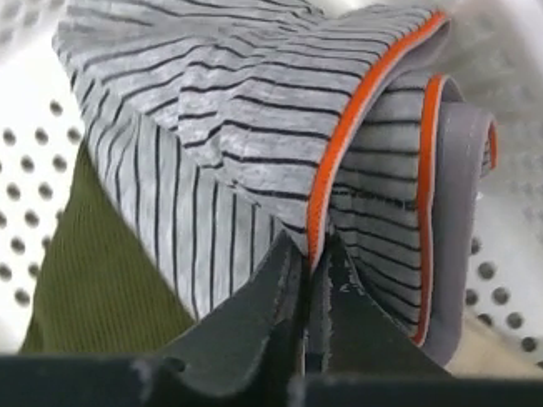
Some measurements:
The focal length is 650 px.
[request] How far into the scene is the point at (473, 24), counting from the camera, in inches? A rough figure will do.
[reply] Depth: 7 inches.
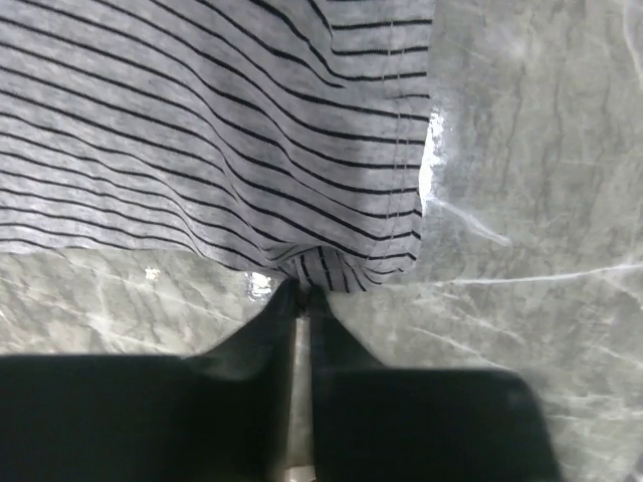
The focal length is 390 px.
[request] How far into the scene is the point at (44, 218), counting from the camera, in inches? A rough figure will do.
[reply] Depth: 5 inches.
